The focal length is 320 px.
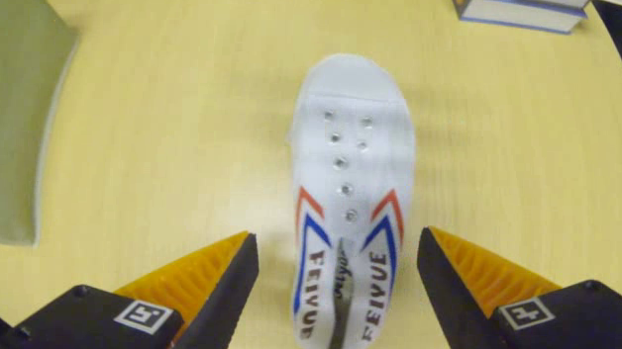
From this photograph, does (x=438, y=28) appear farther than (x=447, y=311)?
Yes

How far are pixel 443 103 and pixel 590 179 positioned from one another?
0.594ft

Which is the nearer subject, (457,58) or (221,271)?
(221,271)

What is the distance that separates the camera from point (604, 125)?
0.229 m

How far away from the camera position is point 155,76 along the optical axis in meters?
0.249

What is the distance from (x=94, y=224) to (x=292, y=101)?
0.689 feet

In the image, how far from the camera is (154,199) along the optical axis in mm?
227

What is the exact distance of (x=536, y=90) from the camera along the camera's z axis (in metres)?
0.238

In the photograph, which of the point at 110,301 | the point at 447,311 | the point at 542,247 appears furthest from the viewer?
the point at 542,247

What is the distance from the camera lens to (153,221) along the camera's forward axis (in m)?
0.223

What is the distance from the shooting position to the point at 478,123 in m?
0.233

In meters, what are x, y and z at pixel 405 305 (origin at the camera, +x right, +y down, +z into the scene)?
(0.064, 0.113, 0.206)

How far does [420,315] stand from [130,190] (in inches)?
9.59

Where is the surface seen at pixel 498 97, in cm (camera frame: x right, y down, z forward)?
(16.5, -7.1, 23.7)

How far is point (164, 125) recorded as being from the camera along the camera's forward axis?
0.785 ft

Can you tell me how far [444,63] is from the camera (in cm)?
24.5

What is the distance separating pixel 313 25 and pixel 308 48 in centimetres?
3.1
